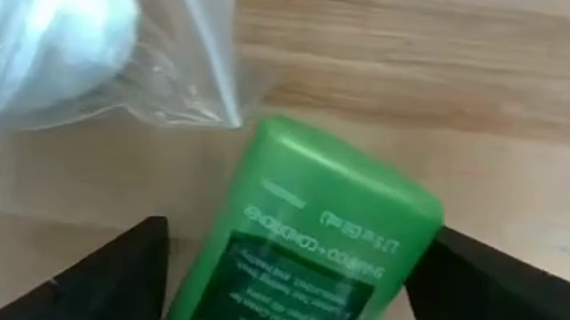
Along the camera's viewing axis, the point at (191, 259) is 10.2 cm out.
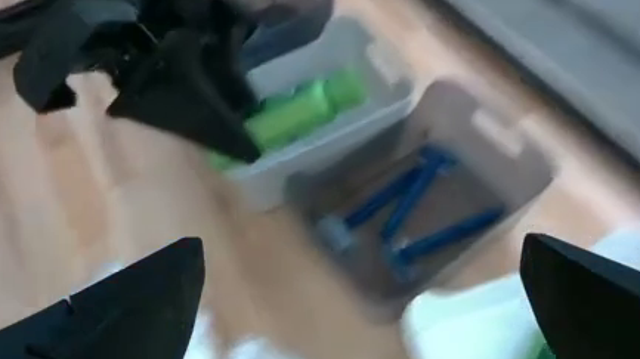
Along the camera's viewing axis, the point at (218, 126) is 26.2 cm out.
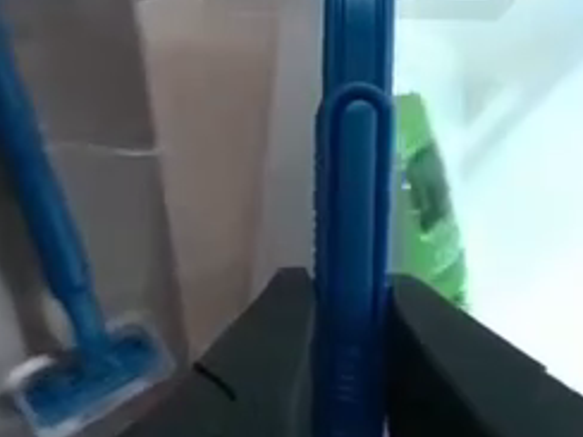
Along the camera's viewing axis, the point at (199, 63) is 25.2 cm out.
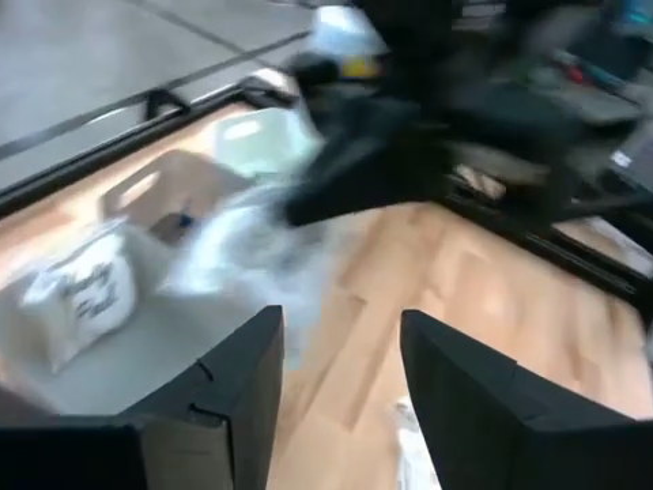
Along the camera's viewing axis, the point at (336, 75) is 27.0 cm out.
